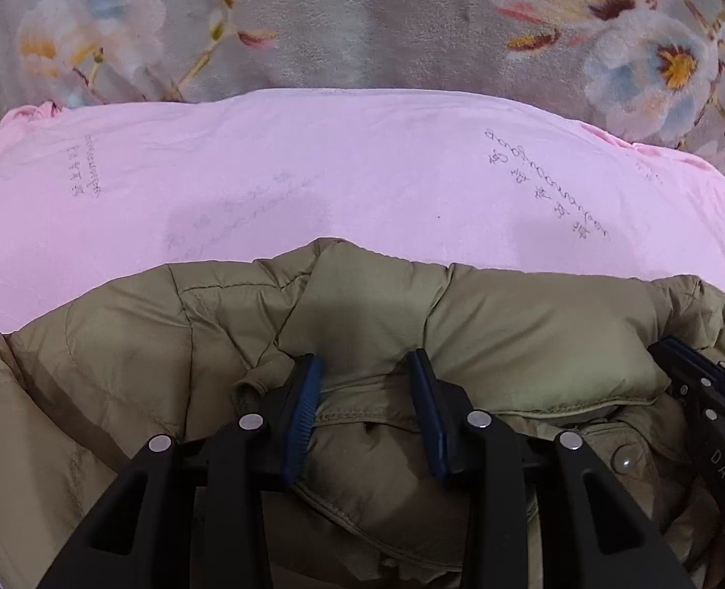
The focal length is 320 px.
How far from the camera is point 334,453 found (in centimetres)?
9.7

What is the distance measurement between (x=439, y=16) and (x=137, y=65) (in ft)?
0.98

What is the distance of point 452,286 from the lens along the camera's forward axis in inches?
4.98

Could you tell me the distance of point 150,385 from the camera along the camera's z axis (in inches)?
4.07

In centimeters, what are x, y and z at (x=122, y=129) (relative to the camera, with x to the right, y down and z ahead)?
(-21.8, -14.6, 19.3)

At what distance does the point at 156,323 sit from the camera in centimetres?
11.8

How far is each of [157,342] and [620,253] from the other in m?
0.25

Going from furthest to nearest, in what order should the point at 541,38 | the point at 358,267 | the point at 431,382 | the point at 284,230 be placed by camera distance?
the point at 541,38
the point at 284,230
the point at 358,267
the point at 431,382

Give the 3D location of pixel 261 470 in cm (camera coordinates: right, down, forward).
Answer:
(-2.4, 4.2, 6.4)

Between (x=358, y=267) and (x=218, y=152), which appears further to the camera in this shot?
(x=218, y=152)

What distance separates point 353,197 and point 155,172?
0.15 metres

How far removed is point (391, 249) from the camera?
146 mm

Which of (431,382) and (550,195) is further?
(550,195)

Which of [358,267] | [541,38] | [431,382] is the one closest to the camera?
[431,382]

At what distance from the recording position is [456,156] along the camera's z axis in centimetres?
17.5

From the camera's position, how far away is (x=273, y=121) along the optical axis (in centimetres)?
20.4

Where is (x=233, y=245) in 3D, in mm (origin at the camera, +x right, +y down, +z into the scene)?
(-65, -24, 149)

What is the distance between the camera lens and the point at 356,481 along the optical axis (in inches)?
3.48

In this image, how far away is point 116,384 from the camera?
0.328ft

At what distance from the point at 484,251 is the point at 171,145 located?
9.27 inches

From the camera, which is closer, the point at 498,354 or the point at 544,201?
the point at 498,354

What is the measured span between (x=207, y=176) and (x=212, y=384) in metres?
0.14
